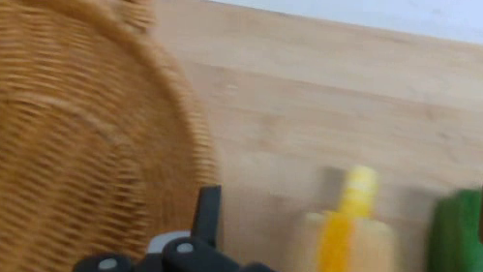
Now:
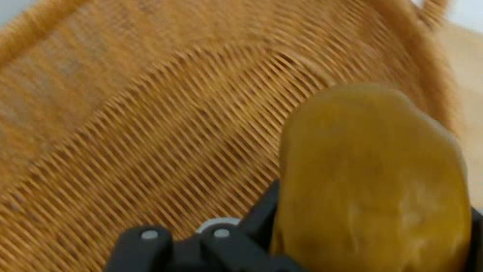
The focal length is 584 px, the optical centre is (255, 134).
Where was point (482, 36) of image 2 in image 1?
[256, 16]
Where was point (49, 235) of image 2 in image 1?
out of view
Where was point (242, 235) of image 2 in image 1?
on the gripper
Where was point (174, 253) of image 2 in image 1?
on the gripper
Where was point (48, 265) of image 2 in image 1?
out of view
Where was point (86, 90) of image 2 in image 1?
out of view
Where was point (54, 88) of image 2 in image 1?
out of view
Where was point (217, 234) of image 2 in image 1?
on the gripper
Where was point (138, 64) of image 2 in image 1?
out of view
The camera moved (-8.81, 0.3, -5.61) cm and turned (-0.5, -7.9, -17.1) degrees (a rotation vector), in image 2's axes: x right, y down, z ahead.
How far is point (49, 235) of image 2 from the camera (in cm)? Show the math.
In image 1: out of view, so can't triangulate
Depth: about 37.3 cm
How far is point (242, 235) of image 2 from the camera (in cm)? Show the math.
In image 1: it moves with the camera, so can't triangulate
Depth: about 13.9 cm
